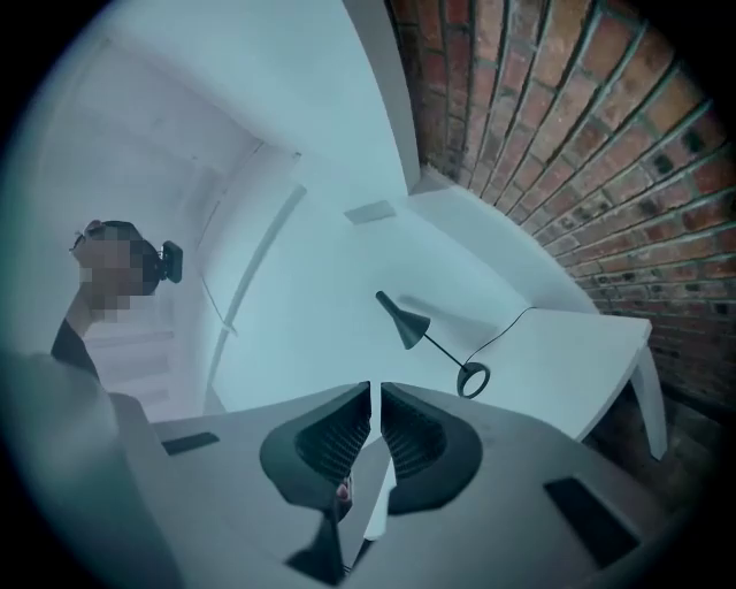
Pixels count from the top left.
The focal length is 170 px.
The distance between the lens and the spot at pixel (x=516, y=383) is 33.7 centimeters.
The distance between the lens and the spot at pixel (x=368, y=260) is 81.1 centimeters.
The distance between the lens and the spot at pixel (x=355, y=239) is 83.3 centimeters.
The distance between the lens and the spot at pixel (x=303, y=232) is 93.6 centimeters.
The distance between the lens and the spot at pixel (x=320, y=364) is 88.8 centimeters.
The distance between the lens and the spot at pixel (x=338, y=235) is 86.4 centimeters.
